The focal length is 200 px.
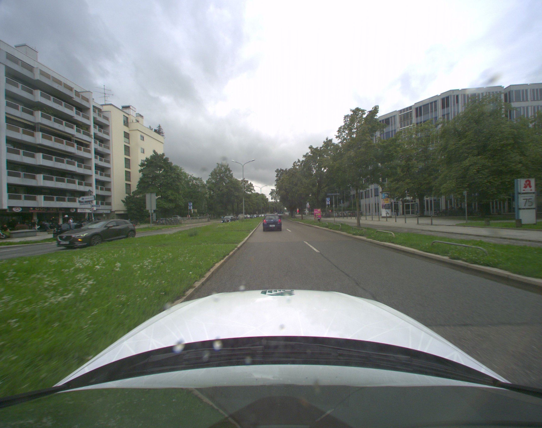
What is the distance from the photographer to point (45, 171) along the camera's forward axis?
29.6 m

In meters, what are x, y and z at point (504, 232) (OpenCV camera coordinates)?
(11.24, 0.95, 9.93)

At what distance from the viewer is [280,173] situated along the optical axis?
61766mm

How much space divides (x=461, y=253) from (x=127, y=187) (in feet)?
184

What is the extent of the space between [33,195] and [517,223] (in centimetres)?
4960

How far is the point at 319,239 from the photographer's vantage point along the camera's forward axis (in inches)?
457

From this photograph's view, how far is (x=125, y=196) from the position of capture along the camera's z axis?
44380 mm

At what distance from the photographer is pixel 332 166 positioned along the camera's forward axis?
48.9 ft

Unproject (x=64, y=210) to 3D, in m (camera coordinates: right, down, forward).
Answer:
(-31.55, -0.29, 30.42)

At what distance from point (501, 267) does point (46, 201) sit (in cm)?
4312

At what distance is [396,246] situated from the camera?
8334 mm

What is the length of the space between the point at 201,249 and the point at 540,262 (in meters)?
9.18

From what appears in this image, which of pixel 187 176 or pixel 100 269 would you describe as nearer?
pixel 100 269

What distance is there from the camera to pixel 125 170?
4467cm

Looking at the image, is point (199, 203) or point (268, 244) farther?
point (199, 203)

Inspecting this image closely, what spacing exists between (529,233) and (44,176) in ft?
155

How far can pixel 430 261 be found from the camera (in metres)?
6.26

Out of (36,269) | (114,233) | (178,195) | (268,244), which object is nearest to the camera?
(36,269)

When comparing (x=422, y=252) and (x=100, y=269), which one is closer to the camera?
(x=100, y=269)

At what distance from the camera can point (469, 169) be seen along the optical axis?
2031 centimetres

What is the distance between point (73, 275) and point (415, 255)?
955cm

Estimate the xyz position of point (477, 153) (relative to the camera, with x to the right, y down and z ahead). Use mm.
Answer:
(19768, -5700, 19818)

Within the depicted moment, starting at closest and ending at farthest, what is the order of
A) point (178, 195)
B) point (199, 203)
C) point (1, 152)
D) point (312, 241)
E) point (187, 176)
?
point (312, 241)
point (1, 152)
point (178, 195)
point (187, 176)
point (199, 203)
